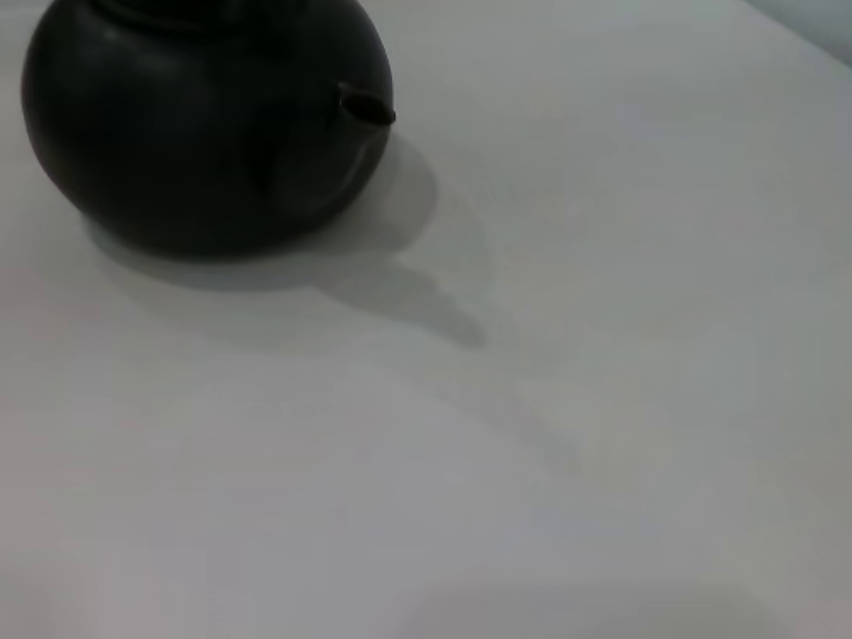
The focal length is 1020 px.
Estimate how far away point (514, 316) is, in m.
0.356
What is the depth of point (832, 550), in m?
0.285
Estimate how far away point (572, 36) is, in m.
0.524
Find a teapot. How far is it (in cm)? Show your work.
Pixel: (203, 110)
Edges: (22, 72), (391, 72)
Size in pixels = 391 − 22 = 369 px
Actual size ≈ 12.5 cm
Depth = focal length × actual size / size in pixels = 1020 × 12.5 / 369 = 34.6 cm
